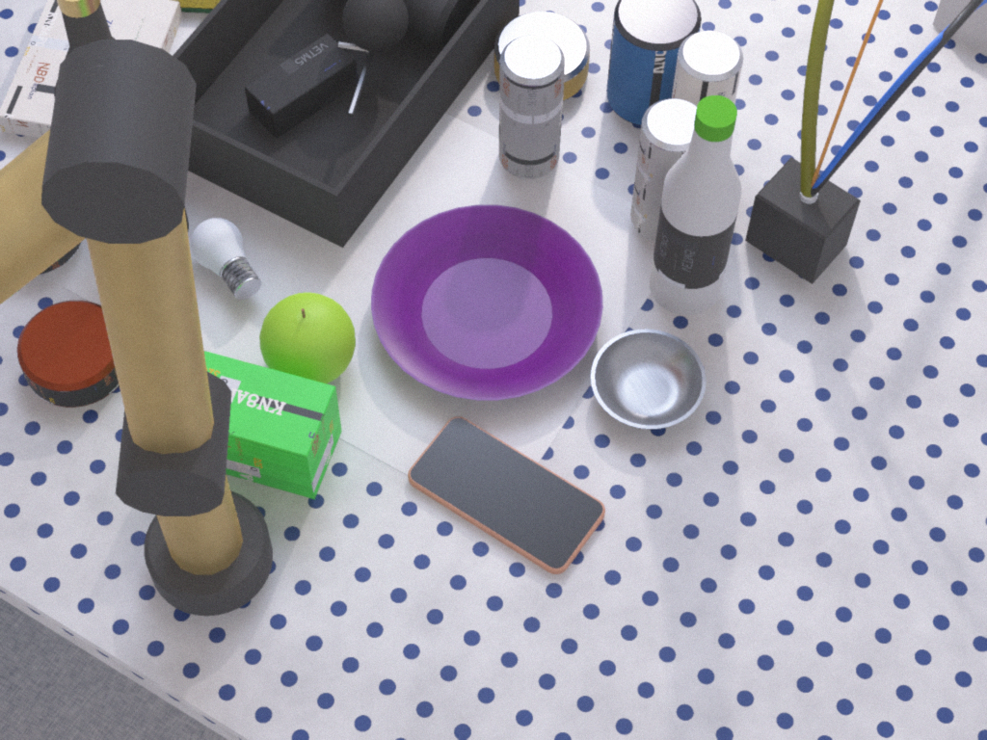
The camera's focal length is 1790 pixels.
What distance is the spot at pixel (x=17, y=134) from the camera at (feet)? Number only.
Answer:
5
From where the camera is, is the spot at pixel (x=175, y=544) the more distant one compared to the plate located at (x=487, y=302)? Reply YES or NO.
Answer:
NO
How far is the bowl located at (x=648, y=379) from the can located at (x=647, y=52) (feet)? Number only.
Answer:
1
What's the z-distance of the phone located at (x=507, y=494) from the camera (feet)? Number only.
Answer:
5
